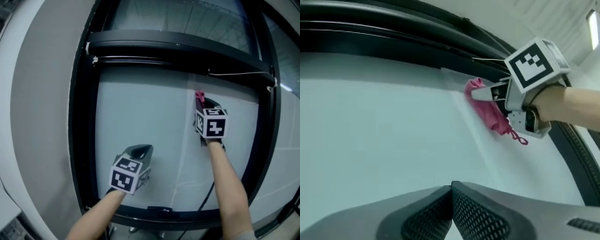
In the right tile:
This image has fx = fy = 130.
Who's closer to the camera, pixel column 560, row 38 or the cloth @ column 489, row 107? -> the cloth @ column 489, row 107
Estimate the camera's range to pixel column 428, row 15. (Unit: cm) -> 91.1 cm
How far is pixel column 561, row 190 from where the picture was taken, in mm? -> 253 mm
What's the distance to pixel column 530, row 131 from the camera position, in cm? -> 21.1 cm
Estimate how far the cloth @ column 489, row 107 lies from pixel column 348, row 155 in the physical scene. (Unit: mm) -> 274 mm
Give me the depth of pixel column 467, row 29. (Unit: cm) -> 99.5 cm
